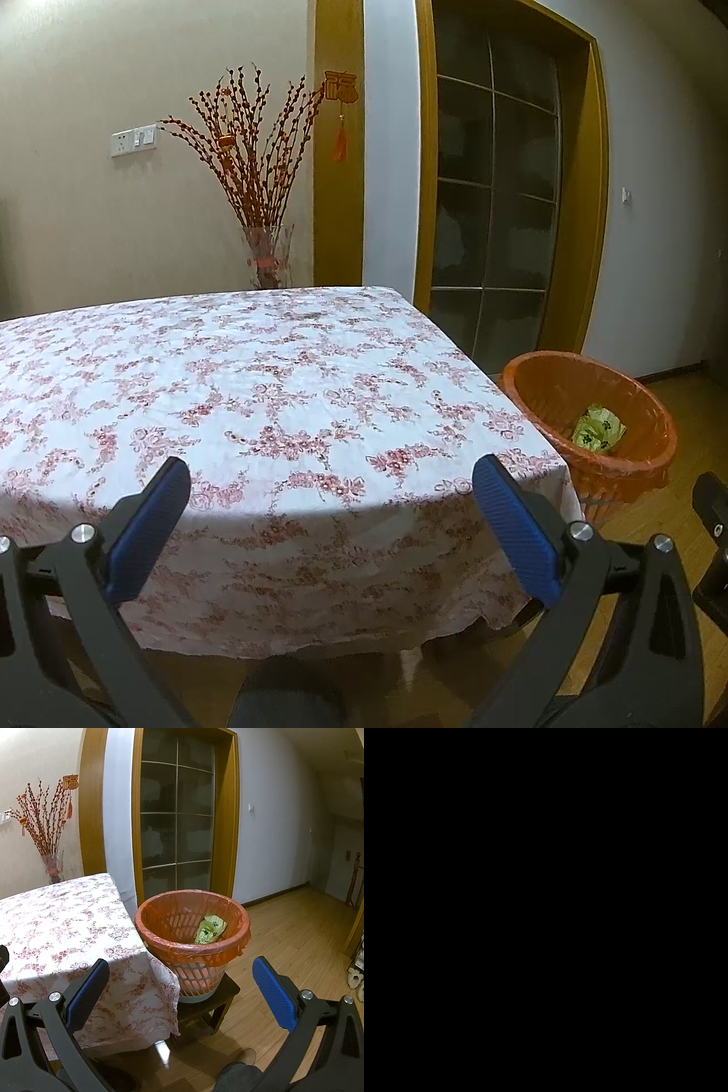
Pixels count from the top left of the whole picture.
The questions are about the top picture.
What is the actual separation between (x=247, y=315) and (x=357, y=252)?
0.624 meters

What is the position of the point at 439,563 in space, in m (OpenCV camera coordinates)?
(0.075, 0.187, 0.281)

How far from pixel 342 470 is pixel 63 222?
1.272 m

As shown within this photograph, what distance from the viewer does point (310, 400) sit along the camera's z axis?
1.108ft

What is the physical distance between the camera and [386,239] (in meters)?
1.104

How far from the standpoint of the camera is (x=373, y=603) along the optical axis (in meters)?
0.294

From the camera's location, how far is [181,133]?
78.5 centimetres

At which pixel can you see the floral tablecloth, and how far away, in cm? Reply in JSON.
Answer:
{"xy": [224, 404], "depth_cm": 32.3}

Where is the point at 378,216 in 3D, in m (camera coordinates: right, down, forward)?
(0.058, -0.487, 1.062)

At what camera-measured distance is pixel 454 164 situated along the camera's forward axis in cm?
129.8

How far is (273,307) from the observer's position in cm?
60.3

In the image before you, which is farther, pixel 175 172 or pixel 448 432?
pixel 175 172

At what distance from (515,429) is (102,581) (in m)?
0.336

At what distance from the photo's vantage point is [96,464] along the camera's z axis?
0.217m

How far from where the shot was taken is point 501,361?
1847 millimetres

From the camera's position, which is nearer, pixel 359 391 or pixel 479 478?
pixel 479 478

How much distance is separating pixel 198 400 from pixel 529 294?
70.48 inches

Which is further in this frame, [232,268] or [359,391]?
[232,268]
